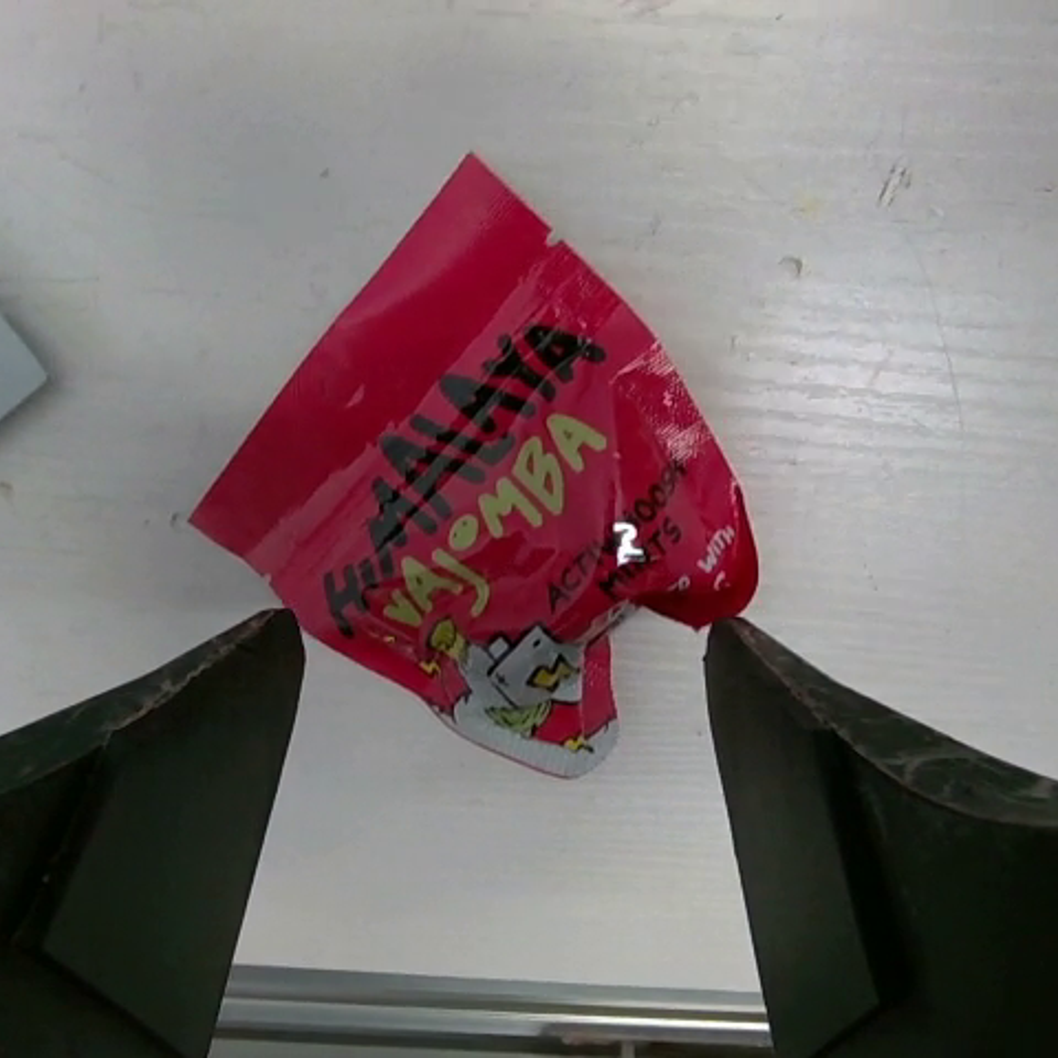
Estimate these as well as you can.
**Question:** Quick one: is the bagged red packet under 18 cm wide?
**Answer:** Yes

